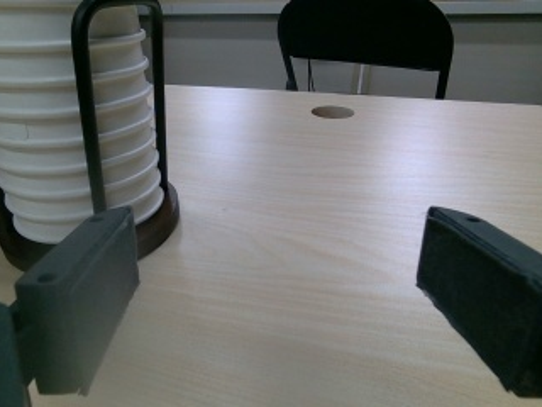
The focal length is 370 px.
<question>Let me know the depth of the spot at (424, 39). A rough figure will do.</question>
<answer>about 84cm</answer>
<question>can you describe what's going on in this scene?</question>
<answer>a gripper with two dark fingers is held open over a light wood table. on the left there's a stack of white ribbed items in a black rack, and a black chair sits on the far side of the table. the middle of the table is clear.</answer>
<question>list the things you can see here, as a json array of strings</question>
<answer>["table", "stack of white ribbed items", "black rack", "black chair", "gripper fingers"]</answer>
<question>depth of the spot at (263, 107)
A rough figure will do.</question>
<answer>about 45cm</answer>
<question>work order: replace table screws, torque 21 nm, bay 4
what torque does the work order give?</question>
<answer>the work order gives a torque of 21 nm.</answer>
<question>So how far away from us is the holder at pixel (85, 109) in this picture? A rough figure will do.</question>
<answer>about 15cm</answer>
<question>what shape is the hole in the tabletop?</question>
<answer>it's round.</answer>
